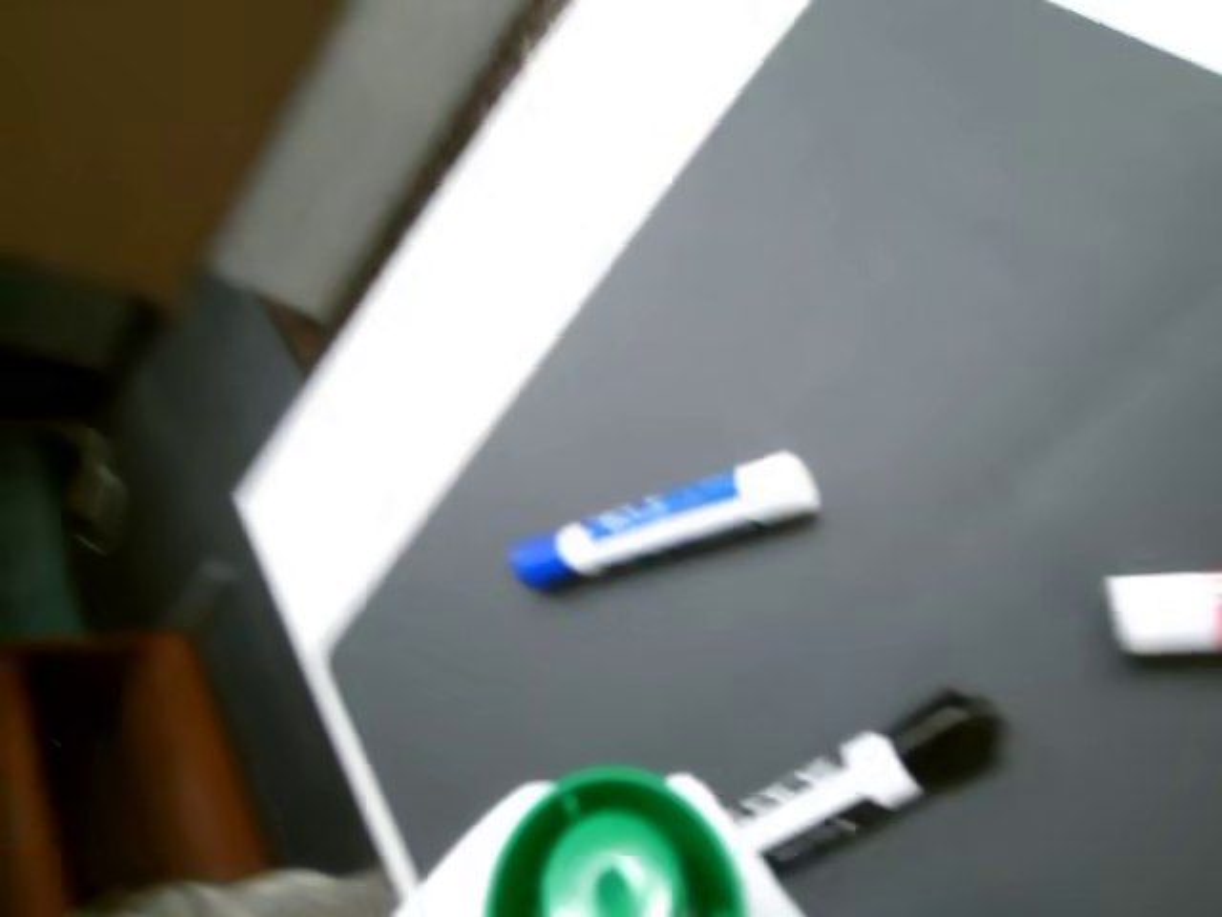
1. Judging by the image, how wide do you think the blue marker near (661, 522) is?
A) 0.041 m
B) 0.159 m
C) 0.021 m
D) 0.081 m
C) 0.021 m
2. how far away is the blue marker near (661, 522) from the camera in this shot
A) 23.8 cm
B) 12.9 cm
A) 23.8 cm
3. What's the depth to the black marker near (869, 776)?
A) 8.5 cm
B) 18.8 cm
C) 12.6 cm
B) 18.8 cm
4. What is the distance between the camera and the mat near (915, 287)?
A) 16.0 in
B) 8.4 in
B) 8.4 in
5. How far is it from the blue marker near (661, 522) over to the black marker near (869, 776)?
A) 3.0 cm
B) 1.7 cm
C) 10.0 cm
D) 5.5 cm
C) 10.0 cm
